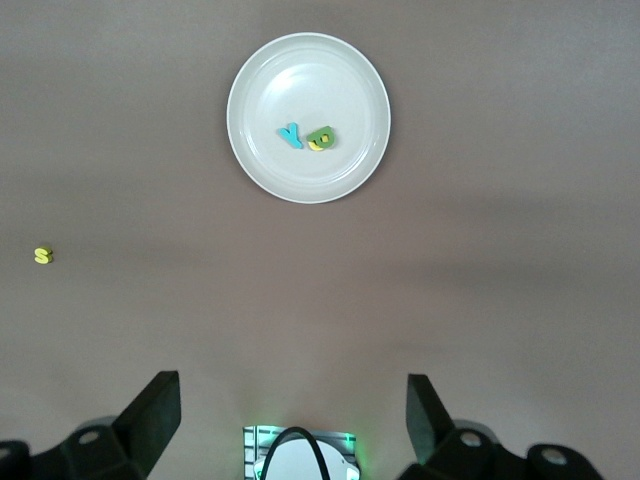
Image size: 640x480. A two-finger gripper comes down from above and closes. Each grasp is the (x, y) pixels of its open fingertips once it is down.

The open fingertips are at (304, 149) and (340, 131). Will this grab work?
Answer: No

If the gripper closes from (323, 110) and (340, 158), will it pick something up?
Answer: No

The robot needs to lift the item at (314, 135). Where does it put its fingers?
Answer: [[313, 120], [329, 157]]

